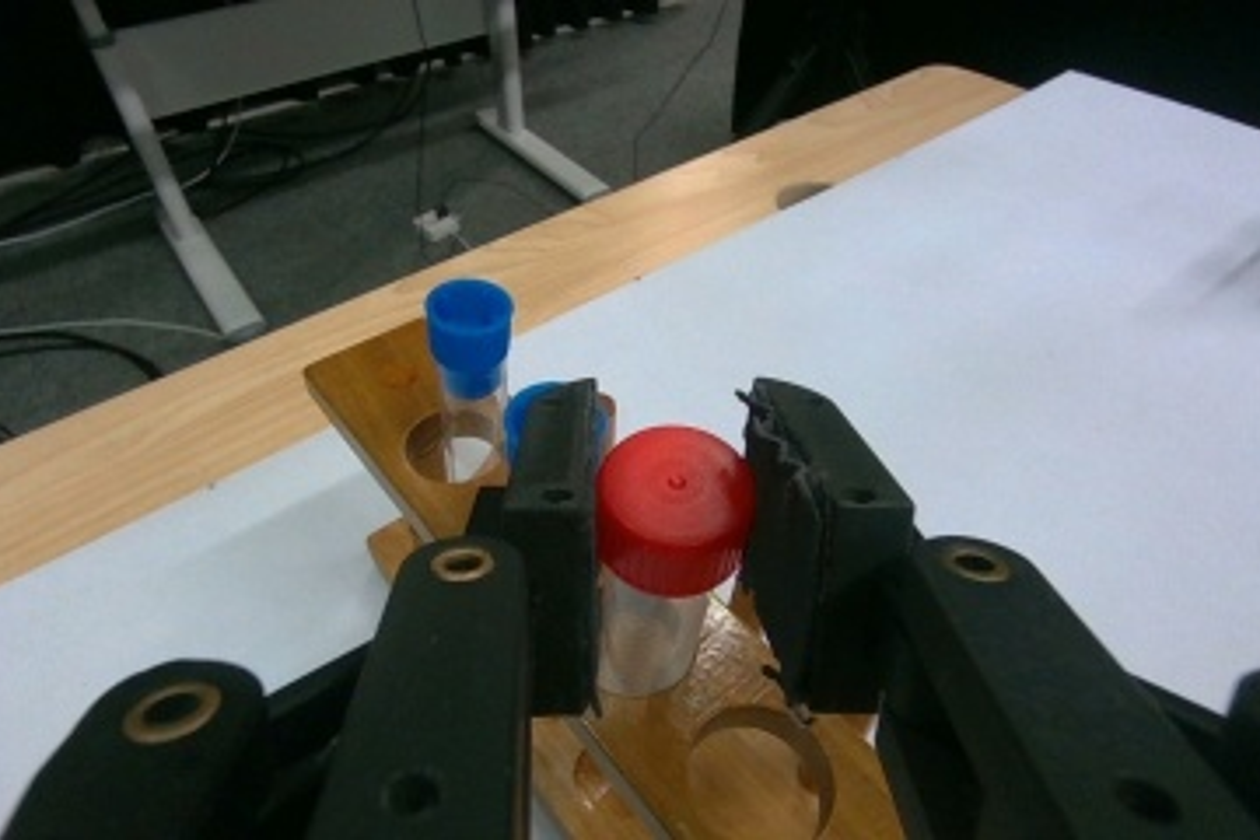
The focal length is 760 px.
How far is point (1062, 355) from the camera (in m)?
0.316
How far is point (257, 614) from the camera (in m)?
0.233
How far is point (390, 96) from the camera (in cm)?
197.3
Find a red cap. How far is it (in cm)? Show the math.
Position in the image: (677, 491)
Opposite edges: (677, 428), (677, 596)
Apparent span = 596 - 428 = 168 px
Physical span ≈ 2.0 cm
Depth = focal length · physical span / apparent span = 760 · 2.0 / 168 = 9.0 cm
